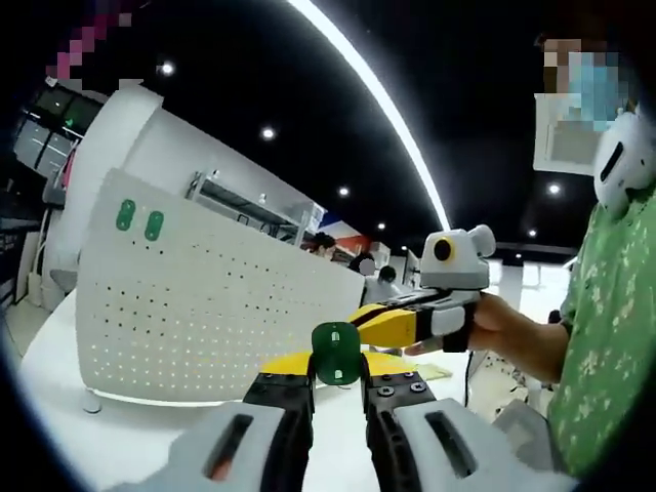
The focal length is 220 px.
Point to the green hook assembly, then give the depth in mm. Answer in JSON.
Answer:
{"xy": [336, 353], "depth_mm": 104}

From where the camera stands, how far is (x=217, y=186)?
1966 mm

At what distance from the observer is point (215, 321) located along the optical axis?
1.072 ft

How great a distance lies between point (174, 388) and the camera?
0.814 feet

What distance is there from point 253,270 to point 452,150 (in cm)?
290.3

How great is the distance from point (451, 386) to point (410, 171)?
3.096 metres

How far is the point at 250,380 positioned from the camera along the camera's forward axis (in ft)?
1.245

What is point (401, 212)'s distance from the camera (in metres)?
4.364

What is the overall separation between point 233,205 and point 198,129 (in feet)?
3.939

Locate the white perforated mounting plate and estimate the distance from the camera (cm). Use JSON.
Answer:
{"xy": [205, 308], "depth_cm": 31.3}

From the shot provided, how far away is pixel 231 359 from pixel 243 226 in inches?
10.14

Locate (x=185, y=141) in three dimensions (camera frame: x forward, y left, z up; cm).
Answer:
(200.0, 187.8, 137.9)

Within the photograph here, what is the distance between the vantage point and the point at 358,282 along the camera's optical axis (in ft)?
2.193

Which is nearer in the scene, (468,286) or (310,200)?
(468,286)

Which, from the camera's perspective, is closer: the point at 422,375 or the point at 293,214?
the point at 422,375

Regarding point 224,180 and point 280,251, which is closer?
point 280,251

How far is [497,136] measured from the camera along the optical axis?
175.0 cm

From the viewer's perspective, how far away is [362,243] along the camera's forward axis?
535.5 cm

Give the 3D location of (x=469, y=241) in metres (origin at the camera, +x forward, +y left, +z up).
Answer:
(0.194, -0.142, 0.010)

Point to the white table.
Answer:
[134,445]
